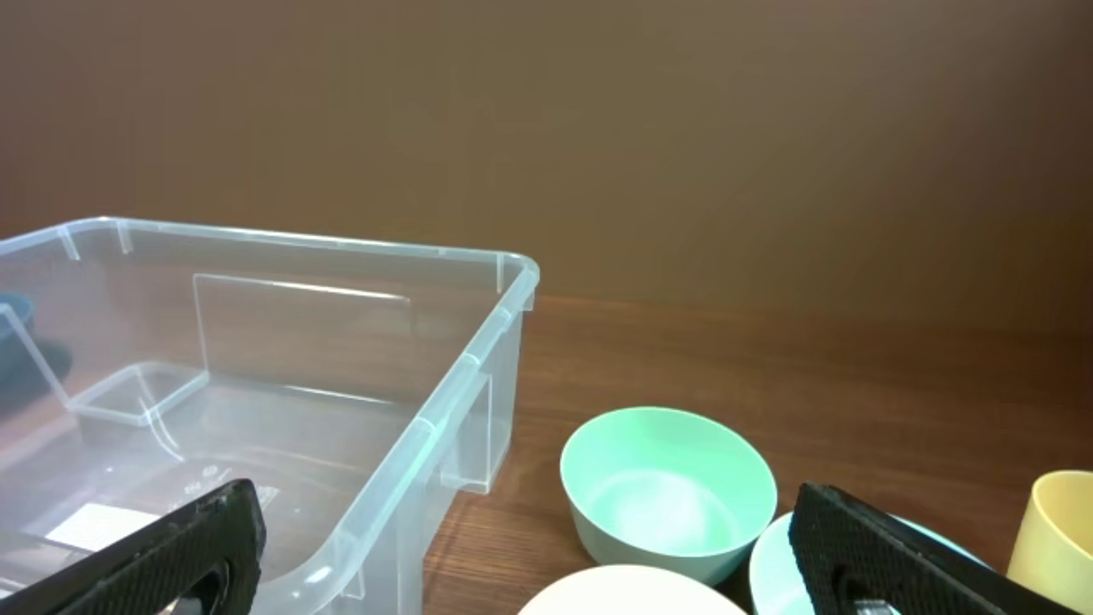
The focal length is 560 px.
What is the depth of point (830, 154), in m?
0.538
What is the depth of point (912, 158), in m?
0.529
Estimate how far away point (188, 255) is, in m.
0.431
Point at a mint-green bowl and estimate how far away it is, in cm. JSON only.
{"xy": [666, 477], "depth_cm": 36.3}
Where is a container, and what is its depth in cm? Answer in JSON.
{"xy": [282, 359], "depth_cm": 45.0}
